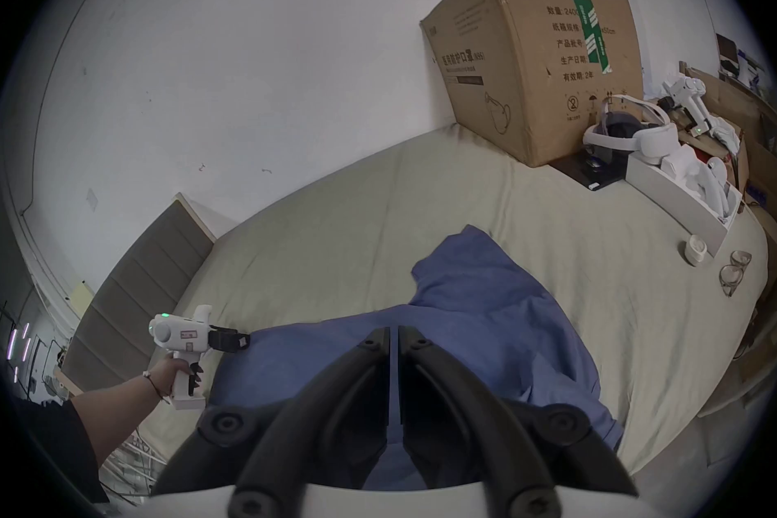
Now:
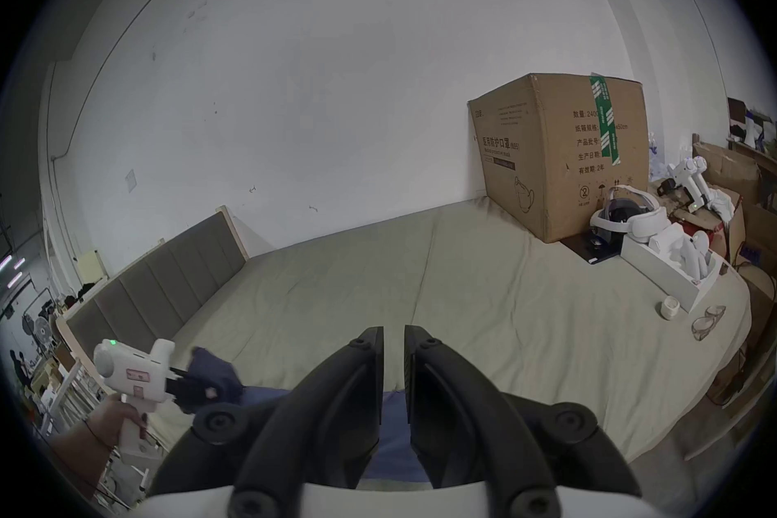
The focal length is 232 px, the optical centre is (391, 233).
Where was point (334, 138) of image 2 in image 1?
[273, 89]
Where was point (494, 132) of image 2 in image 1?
[454, 47]
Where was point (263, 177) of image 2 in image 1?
[209, 151]
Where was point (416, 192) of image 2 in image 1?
[375, 130]
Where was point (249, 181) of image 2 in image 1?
[196, 159]
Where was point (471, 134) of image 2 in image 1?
[428, 56]
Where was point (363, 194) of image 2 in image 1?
[316, 143]
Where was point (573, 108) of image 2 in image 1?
[546, 3]
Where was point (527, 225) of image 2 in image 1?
[506, 149]
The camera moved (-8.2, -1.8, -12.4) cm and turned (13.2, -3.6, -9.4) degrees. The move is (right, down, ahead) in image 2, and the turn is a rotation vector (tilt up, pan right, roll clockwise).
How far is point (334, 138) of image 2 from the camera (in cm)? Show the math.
Match in image 1: (273, 89)
Lens distortion: too large to triangulate
Depth by eye ≈ 109.3 cm
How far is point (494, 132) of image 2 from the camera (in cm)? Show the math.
Match in image 1: (454, 47)
Lens distortion: too large to triangulate
Depth by eye ≈ 82.6 cm
